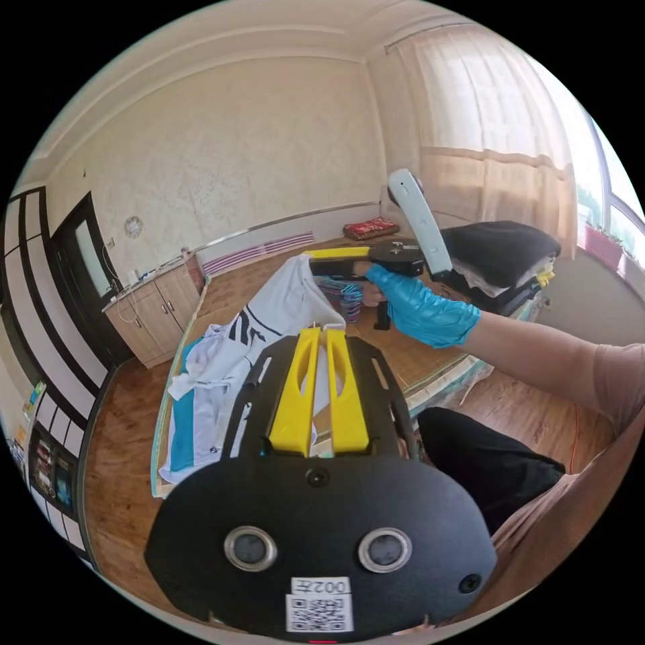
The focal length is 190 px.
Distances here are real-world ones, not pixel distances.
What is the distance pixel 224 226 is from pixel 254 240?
357mm

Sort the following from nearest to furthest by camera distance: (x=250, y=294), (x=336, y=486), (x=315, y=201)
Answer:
(x=336, y=486)
(x=250, y=294)
(x=315, y=201)

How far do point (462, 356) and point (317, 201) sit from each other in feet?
6.633

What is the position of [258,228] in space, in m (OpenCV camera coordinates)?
(-0.687, -1.020, 1.735)

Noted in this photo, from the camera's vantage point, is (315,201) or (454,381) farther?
(315,201)

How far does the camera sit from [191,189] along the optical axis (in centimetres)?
126.2

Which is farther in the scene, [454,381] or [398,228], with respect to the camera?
[398,228]

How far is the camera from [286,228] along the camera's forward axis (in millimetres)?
1840

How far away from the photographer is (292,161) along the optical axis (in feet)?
4.843

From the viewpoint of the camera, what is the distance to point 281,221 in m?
1.788

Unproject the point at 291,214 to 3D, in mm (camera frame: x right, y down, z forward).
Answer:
(-357, -1190, 1791)

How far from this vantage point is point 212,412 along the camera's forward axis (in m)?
0.503

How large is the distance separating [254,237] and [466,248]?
1885 mm

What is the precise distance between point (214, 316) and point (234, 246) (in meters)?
1.060

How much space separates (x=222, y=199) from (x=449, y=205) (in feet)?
6.918

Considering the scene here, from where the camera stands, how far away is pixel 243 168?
1358 millimetres

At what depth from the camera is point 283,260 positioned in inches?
66.61

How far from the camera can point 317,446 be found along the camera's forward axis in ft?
1.280

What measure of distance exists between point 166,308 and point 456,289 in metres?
2.118

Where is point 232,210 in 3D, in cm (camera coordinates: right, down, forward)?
(-92.5, -115.9, 155.0)

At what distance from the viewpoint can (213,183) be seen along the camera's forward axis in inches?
52.20

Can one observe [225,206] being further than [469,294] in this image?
Yes

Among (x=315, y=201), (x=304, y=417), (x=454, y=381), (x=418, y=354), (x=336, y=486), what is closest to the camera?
(x=336, y=486)
